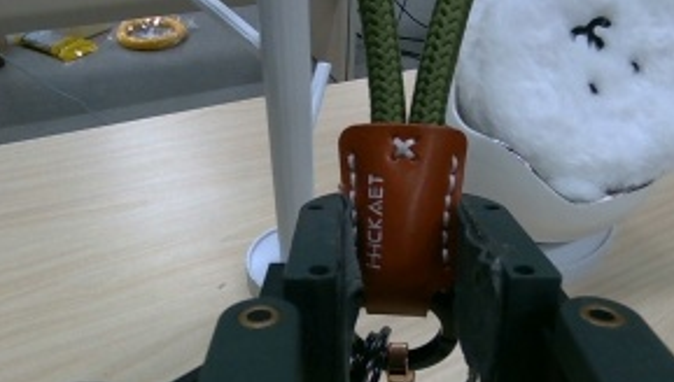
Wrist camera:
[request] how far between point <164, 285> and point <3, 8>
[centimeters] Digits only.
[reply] 136.1
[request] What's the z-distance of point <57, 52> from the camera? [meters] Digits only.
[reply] 1.999
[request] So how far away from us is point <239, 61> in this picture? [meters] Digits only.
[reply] 2.004
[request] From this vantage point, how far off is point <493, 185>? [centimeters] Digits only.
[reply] 25.3
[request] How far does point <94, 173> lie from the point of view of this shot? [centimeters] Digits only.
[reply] 36.8
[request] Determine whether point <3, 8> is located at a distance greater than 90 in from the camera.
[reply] No.
